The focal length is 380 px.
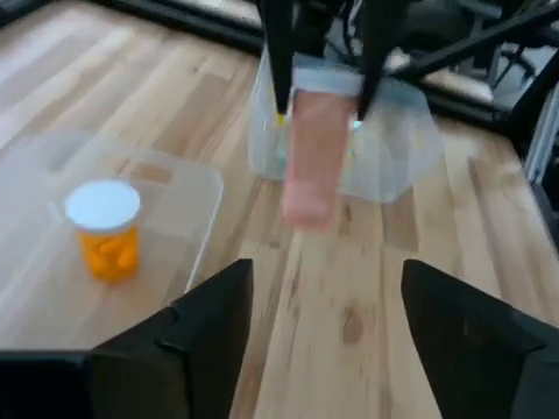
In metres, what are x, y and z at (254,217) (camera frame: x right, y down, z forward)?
(-0.024, 0.007, 0.368)

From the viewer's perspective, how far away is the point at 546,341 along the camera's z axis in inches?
2.33

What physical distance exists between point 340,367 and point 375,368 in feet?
0.095

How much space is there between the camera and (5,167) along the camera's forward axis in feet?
1.133

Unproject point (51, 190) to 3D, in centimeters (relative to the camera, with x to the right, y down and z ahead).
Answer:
(-19.9, -1.7, 33.9)

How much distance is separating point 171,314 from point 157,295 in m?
0.239

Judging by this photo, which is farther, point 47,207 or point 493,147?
point 493,147

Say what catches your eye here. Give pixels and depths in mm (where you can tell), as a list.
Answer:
- bottle (310, 157)
- white cap (106, 228): 243 mm

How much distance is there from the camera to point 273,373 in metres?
0.273

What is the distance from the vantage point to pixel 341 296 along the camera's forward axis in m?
0.329

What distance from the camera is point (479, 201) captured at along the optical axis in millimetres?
462

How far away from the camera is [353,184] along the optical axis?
15.91 inches

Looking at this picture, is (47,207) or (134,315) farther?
(47,207)

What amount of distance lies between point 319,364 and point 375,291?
90 mm

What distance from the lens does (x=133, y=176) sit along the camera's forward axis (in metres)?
0.370

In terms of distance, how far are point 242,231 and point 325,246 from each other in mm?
80

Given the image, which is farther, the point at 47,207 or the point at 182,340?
the point at 47,207

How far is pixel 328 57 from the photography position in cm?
56.8
